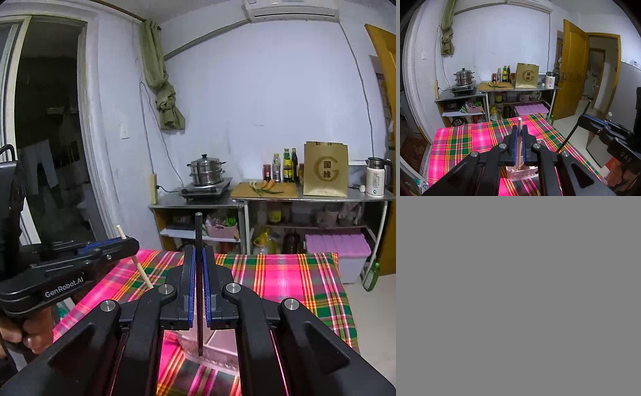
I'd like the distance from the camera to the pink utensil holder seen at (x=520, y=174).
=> 253 mm
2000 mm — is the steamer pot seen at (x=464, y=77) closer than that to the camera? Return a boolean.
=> true
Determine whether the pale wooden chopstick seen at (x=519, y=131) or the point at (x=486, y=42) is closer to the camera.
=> the pale wooden chopstick seen at (x=519, y=131)
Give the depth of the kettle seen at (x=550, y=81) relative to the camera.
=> 1257 mm
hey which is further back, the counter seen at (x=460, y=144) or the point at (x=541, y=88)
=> the point at (x=541, y=88)
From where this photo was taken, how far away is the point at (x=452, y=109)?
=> 1066 mm
